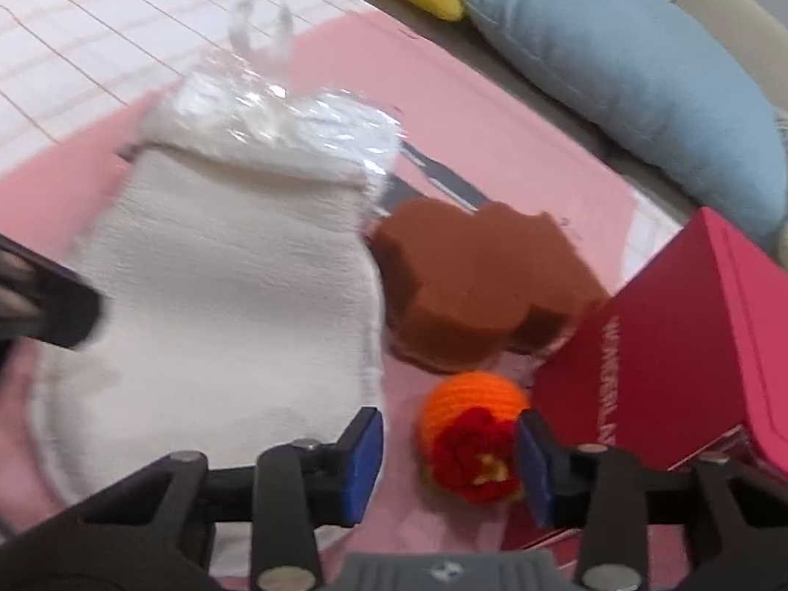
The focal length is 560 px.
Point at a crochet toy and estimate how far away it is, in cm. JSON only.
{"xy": [469, 414], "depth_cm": 17.7}
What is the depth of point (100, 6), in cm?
27.4
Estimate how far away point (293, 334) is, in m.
0.190
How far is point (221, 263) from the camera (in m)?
0.180
